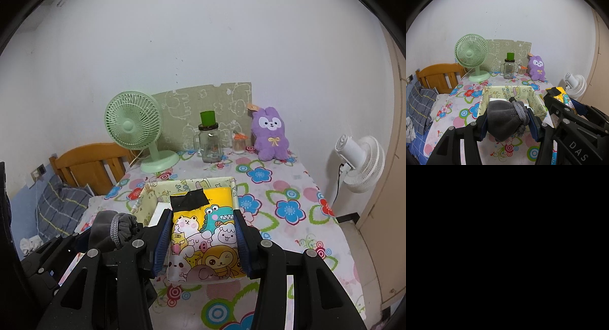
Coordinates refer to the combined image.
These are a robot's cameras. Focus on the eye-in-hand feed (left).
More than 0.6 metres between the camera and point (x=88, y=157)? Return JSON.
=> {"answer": true}
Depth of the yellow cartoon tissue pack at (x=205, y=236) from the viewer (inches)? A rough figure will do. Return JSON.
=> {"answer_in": 4}
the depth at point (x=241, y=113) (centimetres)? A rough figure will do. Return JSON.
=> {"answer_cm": 61}
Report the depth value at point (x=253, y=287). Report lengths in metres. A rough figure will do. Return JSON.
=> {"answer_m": 0.20}
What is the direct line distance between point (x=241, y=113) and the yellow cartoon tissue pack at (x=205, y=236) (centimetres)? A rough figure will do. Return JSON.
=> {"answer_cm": 62}
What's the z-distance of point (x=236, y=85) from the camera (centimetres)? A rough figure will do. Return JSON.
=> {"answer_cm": 55}
